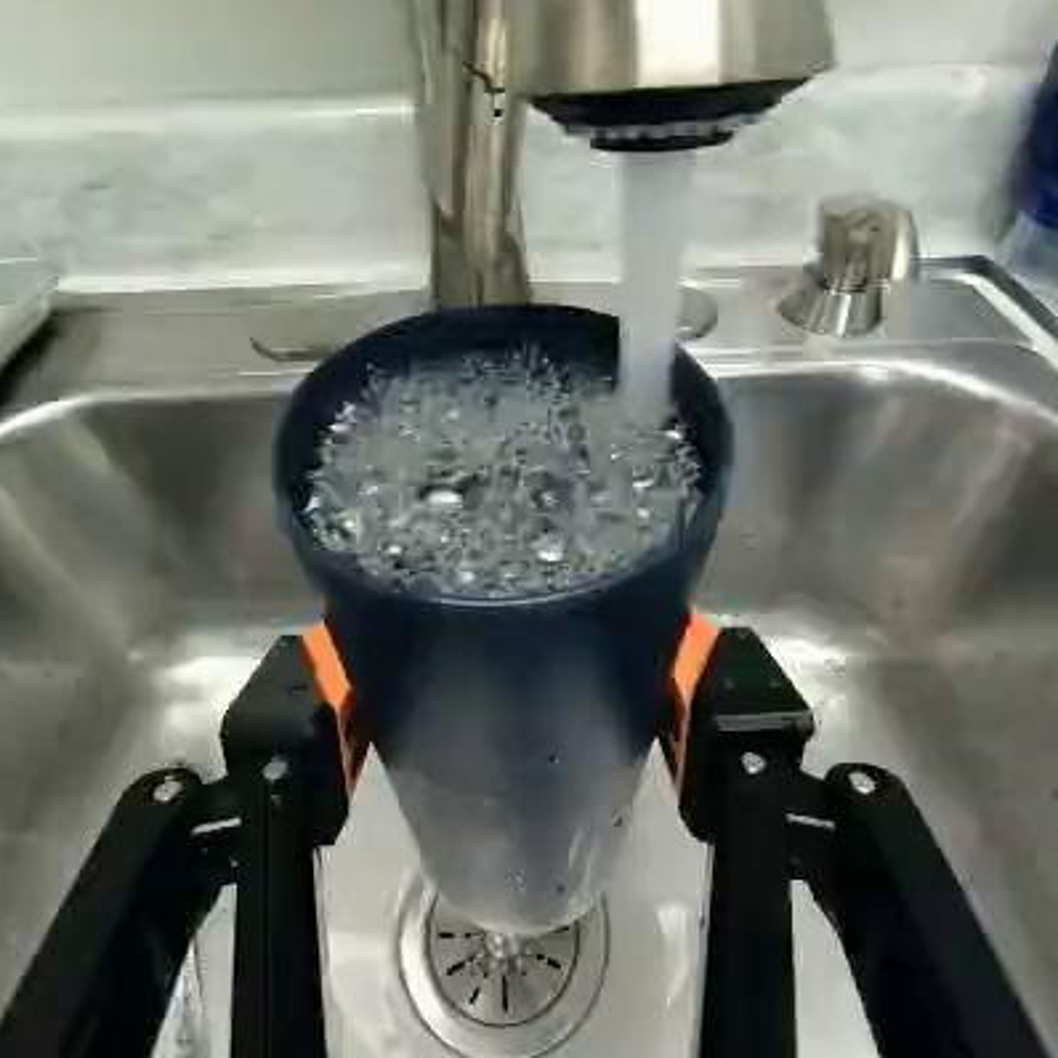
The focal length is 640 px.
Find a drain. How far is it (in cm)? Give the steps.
Pixel: (498, 998)
Edges: (400, 969), (598, 990)
Apparent size = √((598 - 400)² + (990 - 969)²) = 199 px
Actual size ≈ 10.5 cm
Distance from the camera = focal length × actual size / apparent size = 640 × 10.5 / 199 = 33.8 cm
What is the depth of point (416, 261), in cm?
41.1
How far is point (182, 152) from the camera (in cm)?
37.2
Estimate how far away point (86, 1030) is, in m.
0.084
